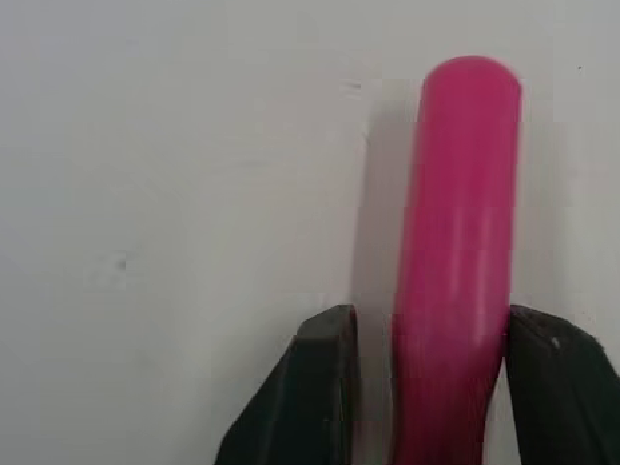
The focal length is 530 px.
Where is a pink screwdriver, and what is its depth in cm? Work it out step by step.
Location: (452, 303)
Edges: (393, 318), (504, 330)
Apparent size = sqrt((504 - 393)^2 + (330 - 318)^2) = 112 px
Actual size ≈ 1.9 cm
Distance from the camera = focal length * actual size / apparent size = 530 * 1.9 / 112 = 9.0 cm
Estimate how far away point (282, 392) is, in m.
0.07
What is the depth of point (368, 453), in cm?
9.8
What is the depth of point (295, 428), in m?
0.06
